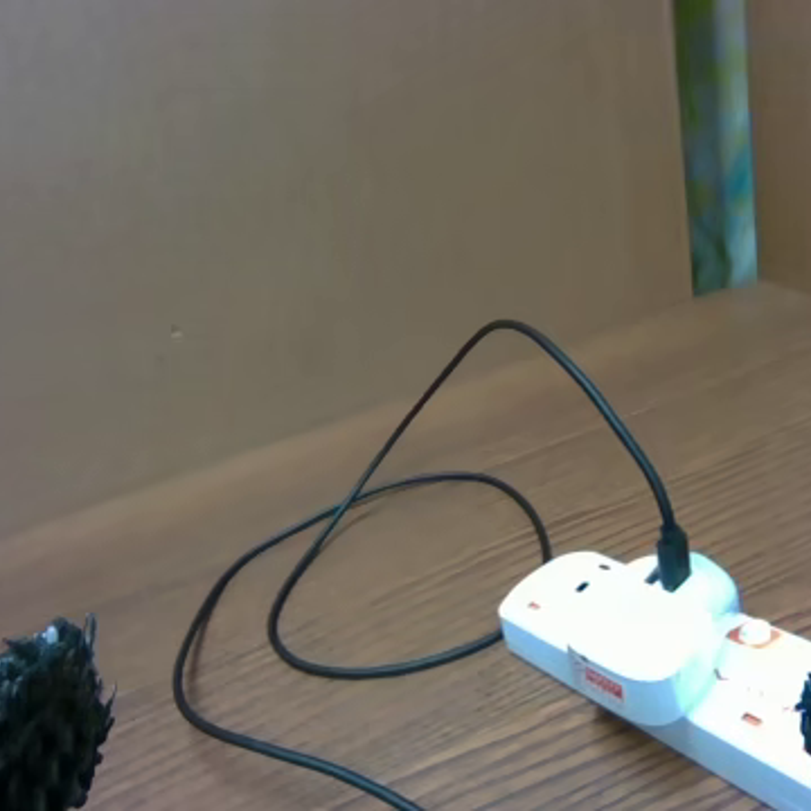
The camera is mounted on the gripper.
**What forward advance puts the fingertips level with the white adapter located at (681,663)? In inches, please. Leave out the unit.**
5.2

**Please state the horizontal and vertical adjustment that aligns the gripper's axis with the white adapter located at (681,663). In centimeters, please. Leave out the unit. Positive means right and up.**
+7.6, -12.7

